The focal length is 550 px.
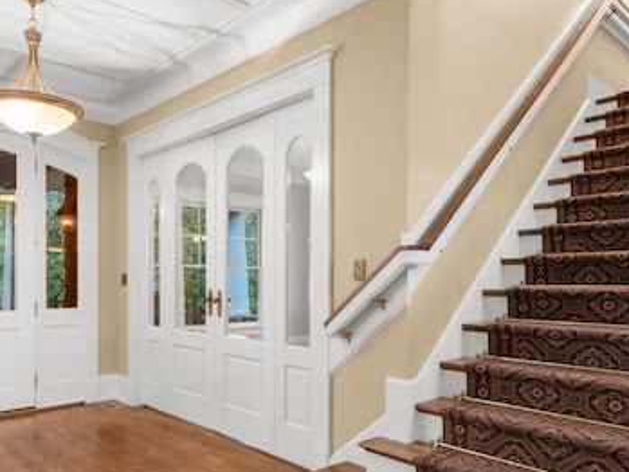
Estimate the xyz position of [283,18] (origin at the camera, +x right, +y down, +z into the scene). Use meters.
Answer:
(-0.20, -1.34, 3.57)

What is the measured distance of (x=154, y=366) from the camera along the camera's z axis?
471cm

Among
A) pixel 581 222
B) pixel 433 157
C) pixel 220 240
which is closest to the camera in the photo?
pixel 433 157

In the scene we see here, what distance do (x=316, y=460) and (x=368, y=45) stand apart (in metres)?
2.32

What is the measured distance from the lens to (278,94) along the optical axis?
141 inches

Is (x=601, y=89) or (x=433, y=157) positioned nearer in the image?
(x=433, y=157)

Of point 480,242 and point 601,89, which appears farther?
point 601,89

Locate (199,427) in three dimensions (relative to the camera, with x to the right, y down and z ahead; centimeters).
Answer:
(-91, 151, 413)

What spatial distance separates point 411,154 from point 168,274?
2572 millimetres

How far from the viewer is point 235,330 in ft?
13.0

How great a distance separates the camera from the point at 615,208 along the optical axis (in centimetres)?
338

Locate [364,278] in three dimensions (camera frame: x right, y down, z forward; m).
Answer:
(0.26, 0.23, 2.95)

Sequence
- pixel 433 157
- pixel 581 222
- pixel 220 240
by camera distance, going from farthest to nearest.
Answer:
pixel 220 240 → pixel 581 222 → pixel 433 157

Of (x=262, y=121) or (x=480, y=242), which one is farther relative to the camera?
(x=262, y=121)

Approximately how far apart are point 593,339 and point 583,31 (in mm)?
2527

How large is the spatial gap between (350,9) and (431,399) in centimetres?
214

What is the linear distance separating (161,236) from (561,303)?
124 inches

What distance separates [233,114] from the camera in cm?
389

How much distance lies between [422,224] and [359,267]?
41cm

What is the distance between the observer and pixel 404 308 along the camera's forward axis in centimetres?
271

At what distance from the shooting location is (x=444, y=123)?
119 inches

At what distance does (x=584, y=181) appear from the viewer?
369cm

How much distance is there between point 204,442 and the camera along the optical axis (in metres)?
3.76
